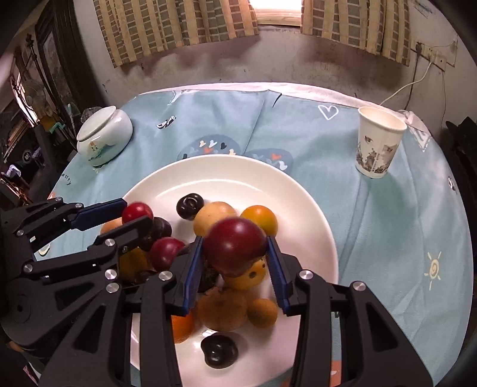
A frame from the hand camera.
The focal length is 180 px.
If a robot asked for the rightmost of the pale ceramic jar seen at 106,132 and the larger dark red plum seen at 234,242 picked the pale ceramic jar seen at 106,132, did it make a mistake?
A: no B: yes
B
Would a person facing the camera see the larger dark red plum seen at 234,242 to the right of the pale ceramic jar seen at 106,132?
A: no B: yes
A
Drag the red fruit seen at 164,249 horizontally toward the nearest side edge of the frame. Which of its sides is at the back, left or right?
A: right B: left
A
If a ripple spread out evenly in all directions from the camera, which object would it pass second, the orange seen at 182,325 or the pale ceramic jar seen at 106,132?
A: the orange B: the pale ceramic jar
B
